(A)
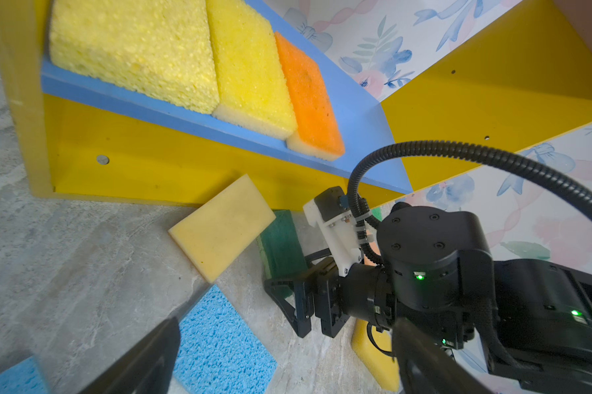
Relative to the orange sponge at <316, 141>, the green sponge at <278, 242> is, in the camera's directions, 38 mm to the left, 108 mm down and 121 mm forward.
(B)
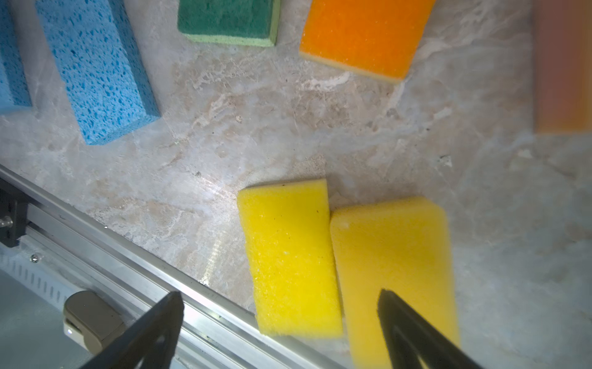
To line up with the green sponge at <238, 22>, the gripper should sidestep left.
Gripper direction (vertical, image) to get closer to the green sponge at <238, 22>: up.
